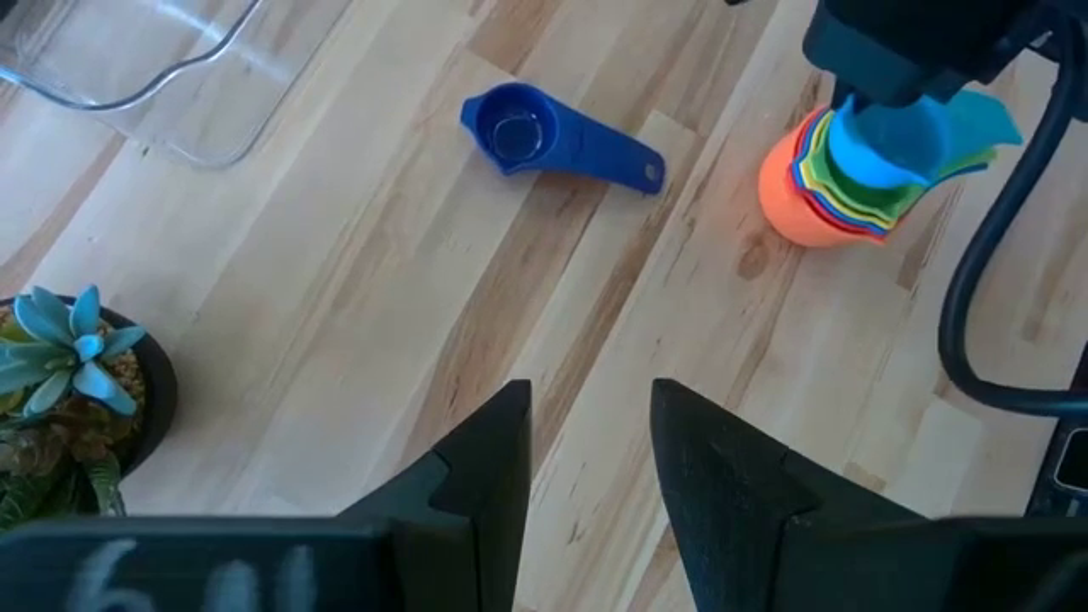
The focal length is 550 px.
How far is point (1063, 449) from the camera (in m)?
0.375
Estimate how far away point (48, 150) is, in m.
0.320
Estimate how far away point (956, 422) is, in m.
0.377
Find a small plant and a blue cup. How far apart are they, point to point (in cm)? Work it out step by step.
Small plant: pixel (68, 391), depth ≈ 22.7 cm
Blue cup: pixel (553, 136), depth ≈ 34.1 cm
Gap across the image ≈ 24.8 cm
Depth gap = 34.1 − 22.7 = 11.4 cm
Distance = √(gap across the image² + depth gap²) = √(24.8² + 11.4²) = 27.3 cm
